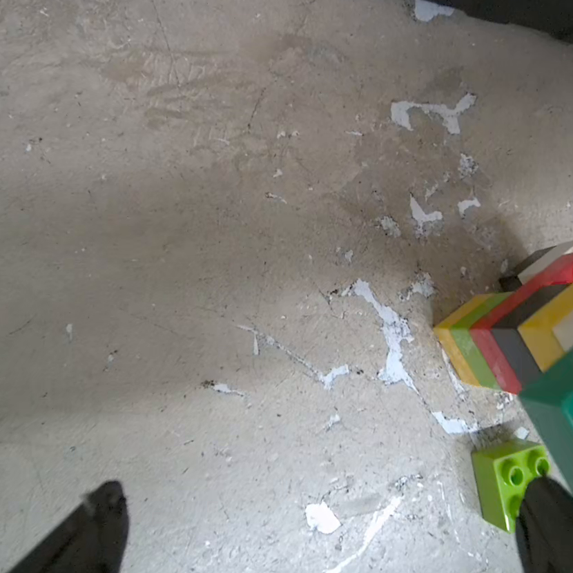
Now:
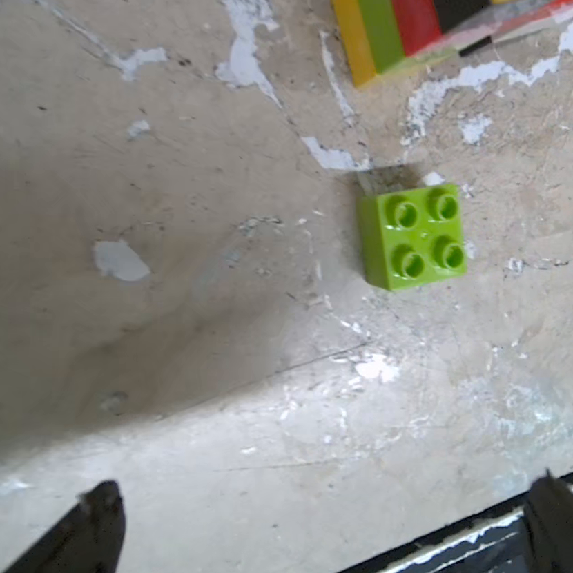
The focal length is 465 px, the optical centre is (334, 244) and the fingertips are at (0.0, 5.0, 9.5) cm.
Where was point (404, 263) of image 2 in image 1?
[515, 508]
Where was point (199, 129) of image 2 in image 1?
[369, 416]
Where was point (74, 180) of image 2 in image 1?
[296, 462]
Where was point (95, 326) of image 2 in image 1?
[307, 570]
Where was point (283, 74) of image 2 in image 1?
[418, 370]
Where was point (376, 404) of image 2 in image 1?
out of view
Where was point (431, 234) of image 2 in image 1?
[529, 482]
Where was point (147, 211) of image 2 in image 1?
[338, 479]
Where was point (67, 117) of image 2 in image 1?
[292, 419]
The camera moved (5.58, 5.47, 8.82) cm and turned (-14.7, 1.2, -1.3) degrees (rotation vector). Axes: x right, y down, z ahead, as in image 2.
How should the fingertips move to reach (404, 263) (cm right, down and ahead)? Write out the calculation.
Match in image 1: (515, 508)
Lens distortion: small, but non-square pixels can throw off triangulation
Depth by eye ≈ 15.7 cm
Right of the camera = (x - centre x) · depth / focal length = (404 - 334) · 15.7 / 465 = 2.4 cm
Down from the camera = (y - centre y) · depth / focal length = (263 - 244) · 15.7 / 465 = 0.6 cm
From the fingertips = (right, down, depth) - fingertips = (2.4, 0.6, 15.7) - (0.0, 5.0, 9.5) = (2.4, -4.4, 6.2) cm
Between the fingers? no
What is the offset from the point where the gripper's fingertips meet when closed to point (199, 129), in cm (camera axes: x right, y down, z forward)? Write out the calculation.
Match in image 1: (369, 416)
Lens distortion: small, but non-square pixels can throw off triangulation
Depth by eye ≈ 15.4 cm
Right of the camera ≈ -4.5 cm
Down from the camera ≈ -3.6 cm
From the fingertips = (right, down, depth) - fingertips = (-4.5, -3.6, 15.4) - (0.0, 5.0, 9.5) = (-4.5, -8.6, 5.9) cm
Between the fingers? no
